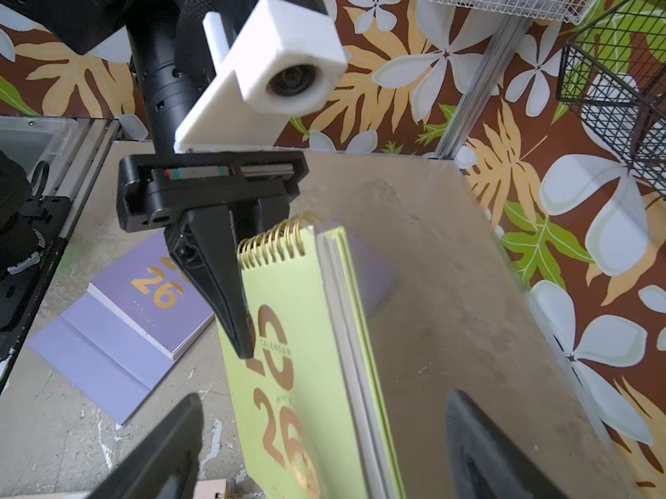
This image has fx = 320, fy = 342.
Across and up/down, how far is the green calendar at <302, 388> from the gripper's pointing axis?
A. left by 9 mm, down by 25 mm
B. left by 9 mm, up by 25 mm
A
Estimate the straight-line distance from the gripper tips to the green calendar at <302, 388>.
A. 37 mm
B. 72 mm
A
